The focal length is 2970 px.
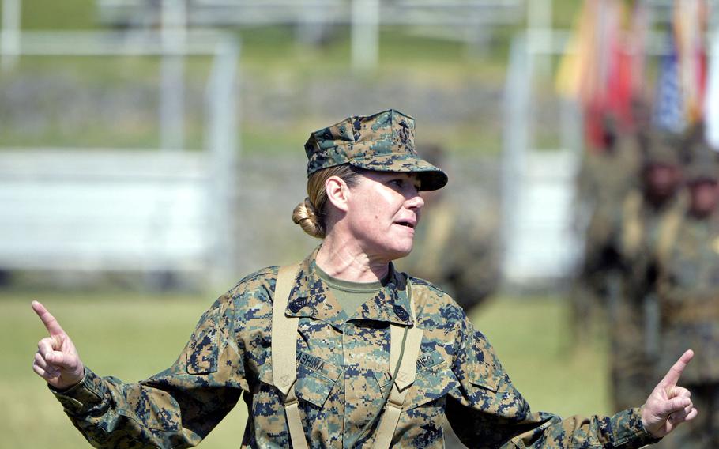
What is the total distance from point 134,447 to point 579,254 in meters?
24.0

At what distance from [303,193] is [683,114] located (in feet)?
48.4

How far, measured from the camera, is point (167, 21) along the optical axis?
56562 mm

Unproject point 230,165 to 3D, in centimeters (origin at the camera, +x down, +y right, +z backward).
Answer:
(-87, -192, -4412)

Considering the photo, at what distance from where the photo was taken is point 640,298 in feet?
65.5

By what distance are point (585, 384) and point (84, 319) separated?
10.8 metres

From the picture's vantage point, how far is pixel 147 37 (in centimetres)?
5791

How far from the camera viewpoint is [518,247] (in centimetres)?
4287

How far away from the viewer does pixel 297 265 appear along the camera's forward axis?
939 cm

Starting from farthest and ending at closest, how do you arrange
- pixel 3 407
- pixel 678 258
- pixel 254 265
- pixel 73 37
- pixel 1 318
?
pixel 73 37 → pixel 254 265 → pixel 1 318 → pixel 3 407 → pixel 678 258

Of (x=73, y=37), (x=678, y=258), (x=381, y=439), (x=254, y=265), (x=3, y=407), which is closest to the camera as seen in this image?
(x=381, y=439)

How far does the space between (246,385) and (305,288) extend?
37cm

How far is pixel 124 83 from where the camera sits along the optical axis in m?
55.0

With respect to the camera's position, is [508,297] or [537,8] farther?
[537,8]

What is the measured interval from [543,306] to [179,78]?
914 cm

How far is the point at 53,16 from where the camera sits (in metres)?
69.6

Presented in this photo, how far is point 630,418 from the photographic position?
9.07 metres

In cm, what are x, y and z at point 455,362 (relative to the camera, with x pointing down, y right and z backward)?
(42, 29, -904)

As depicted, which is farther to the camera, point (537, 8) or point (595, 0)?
point (537, 8)

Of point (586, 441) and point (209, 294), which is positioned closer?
point (586, 441)

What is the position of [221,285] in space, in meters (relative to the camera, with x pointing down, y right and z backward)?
(0.88, -1.98, -42.69)

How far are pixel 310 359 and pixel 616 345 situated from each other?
1258cm

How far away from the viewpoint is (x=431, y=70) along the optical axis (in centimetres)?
5862
